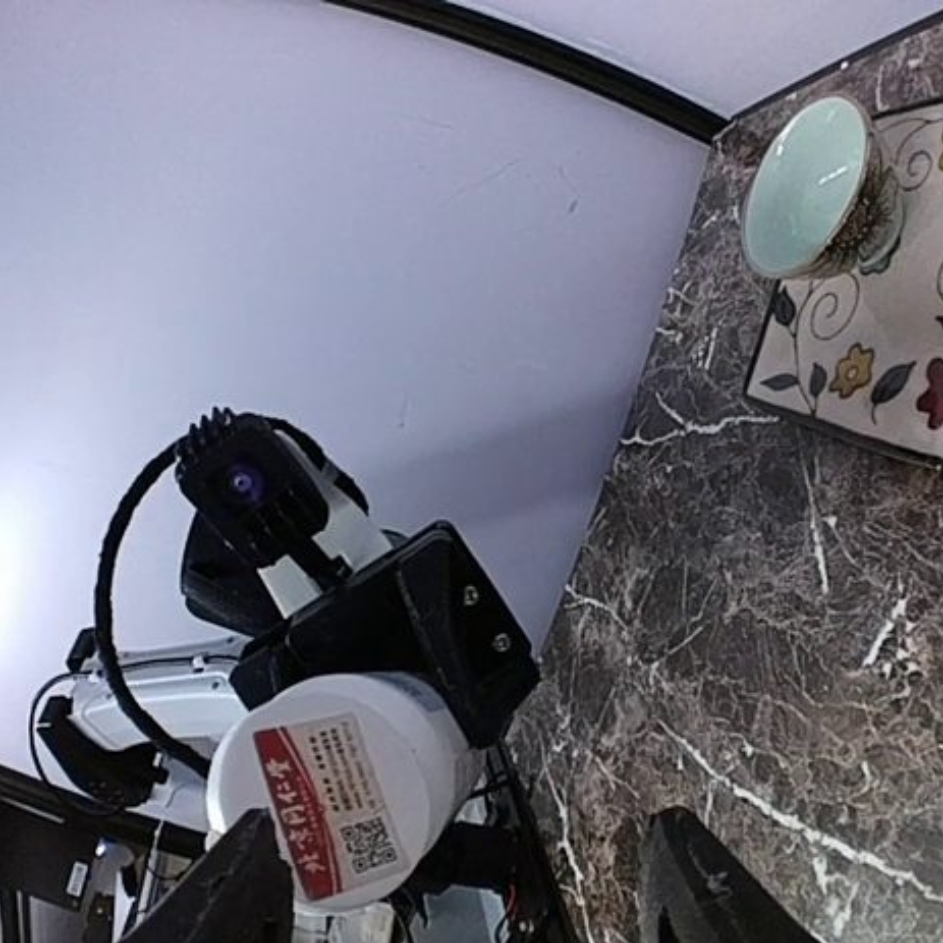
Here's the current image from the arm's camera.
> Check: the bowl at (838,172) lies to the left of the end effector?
no
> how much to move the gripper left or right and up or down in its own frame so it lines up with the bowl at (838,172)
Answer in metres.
0.222 m to the right, 0.109 m up.
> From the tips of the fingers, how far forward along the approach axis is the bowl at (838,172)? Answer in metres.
Approximately 0.333 m.
